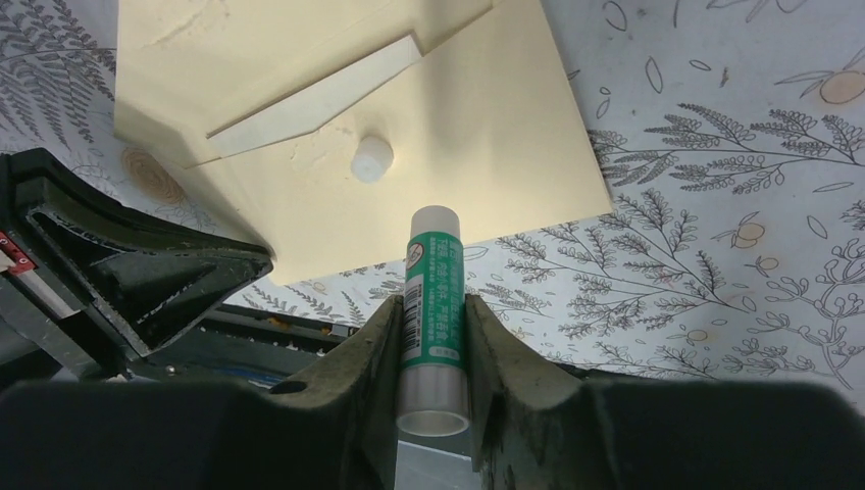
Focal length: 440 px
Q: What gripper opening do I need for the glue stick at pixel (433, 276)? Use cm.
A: 1.7 cm
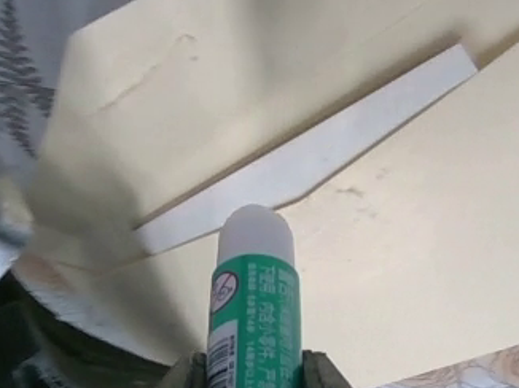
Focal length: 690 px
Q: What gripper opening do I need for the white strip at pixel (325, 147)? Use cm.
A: 1.5 cm
